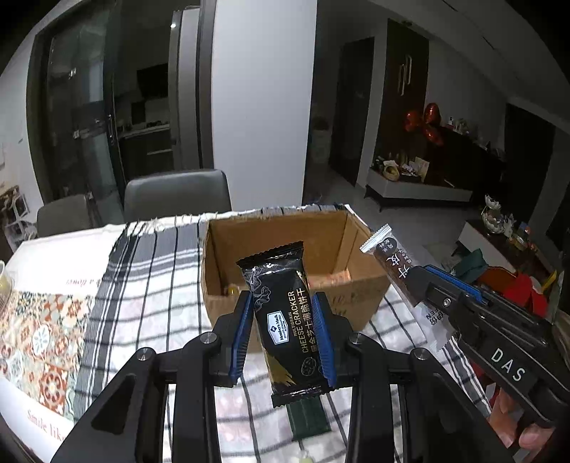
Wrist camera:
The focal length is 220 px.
The estimated depth of the cracker pack at (283, 321) from the camera is 4 inches.
Pixel (250, 107) lies at roughly 43 inches from the camera.
The camera depth at pixel (260, 422) is 8 inches.
